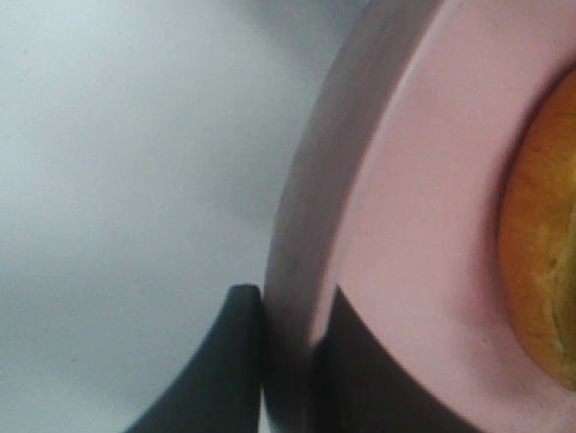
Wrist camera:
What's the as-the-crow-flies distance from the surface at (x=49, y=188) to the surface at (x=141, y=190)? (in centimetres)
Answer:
3.6
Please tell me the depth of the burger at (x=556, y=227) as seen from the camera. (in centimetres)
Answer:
14.1
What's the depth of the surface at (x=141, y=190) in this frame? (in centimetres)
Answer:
23.3
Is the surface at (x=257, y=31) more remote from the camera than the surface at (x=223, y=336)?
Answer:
Yes.
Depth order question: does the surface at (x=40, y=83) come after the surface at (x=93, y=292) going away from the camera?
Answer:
No.
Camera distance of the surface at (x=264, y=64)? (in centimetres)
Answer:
24.6
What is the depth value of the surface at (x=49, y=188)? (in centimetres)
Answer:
21.0
